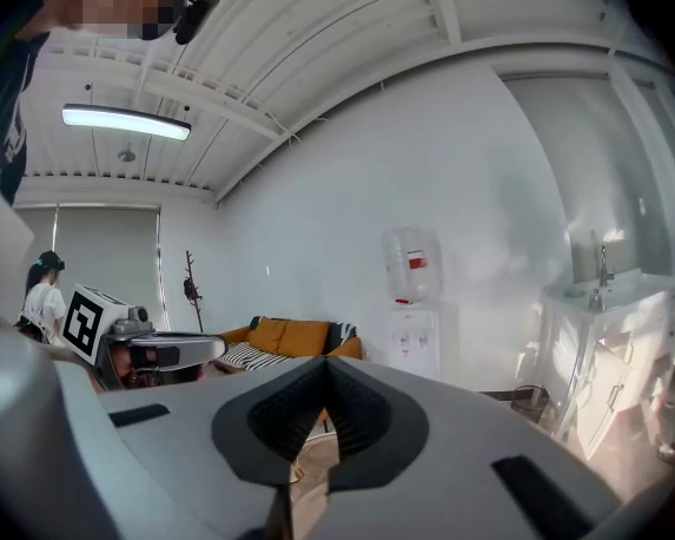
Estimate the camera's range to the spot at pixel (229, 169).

2.23 meters.

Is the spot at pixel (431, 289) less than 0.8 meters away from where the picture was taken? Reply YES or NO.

NO.

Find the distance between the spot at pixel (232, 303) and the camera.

2.73 meters.

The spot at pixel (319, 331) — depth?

1.51 meters.

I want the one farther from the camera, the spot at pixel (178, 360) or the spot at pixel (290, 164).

The spot at pixel (290, 164).

